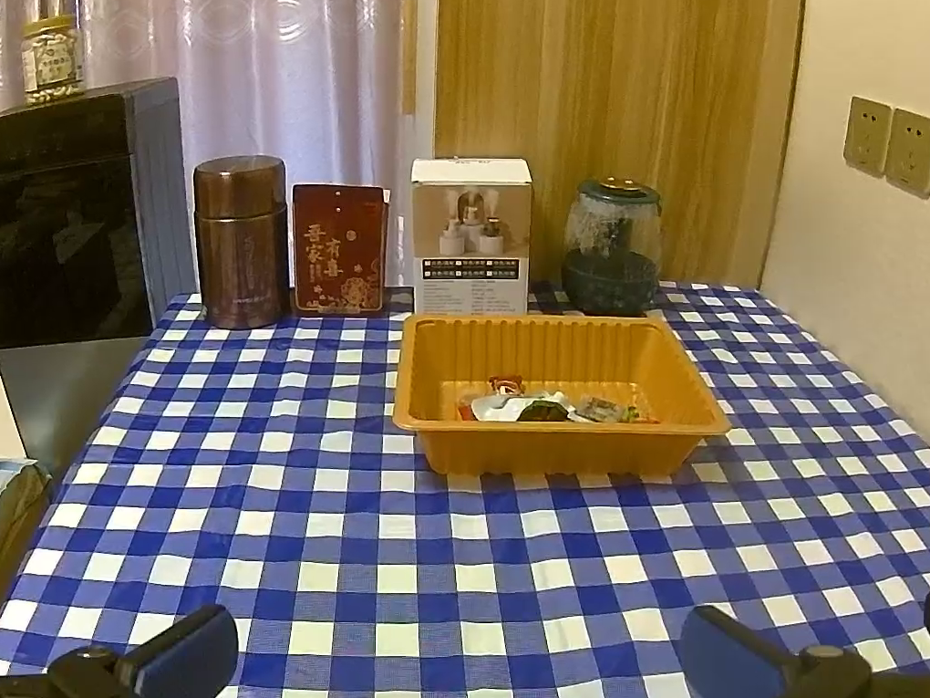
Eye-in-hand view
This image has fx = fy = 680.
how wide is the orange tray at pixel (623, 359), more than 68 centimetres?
Nope
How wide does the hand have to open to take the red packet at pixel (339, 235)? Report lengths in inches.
4.3
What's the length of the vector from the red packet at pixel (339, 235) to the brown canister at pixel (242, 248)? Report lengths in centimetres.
11.4
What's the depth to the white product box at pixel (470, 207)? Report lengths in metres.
0.723
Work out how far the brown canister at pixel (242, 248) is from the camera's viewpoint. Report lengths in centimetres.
73.9
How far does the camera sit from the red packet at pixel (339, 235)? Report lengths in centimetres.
76.3
